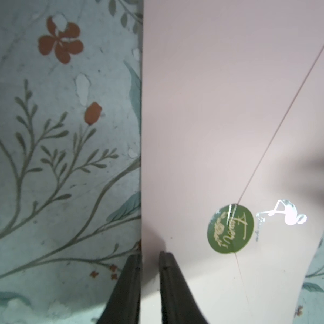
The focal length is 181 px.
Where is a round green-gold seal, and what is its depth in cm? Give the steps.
Location: (230, 229)
Edges: (223, 253), (238, 205)
Size in pixels = √((238 − 223)² + (253 − 205)²) = 50 px
Physical size ≈ 2.7 cm
Depth = focal length × physical size / size in pixels = 181 × 2.7 / 50 = 9.8 cm
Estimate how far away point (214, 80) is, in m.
0.084
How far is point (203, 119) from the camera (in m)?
0.086
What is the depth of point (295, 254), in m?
0.115
